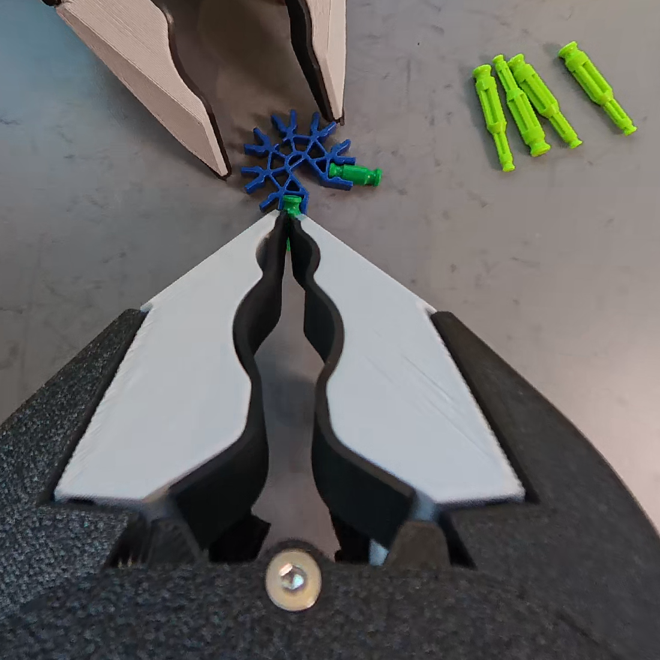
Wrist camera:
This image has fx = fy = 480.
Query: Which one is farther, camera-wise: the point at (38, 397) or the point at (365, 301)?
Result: The point at (365, 301).
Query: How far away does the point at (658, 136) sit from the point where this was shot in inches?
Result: 7 inches.
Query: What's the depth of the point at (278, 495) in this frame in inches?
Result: 6 inches.
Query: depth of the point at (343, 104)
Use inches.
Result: 6 inches.
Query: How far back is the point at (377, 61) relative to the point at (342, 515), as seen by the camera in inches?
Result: 3 inches.
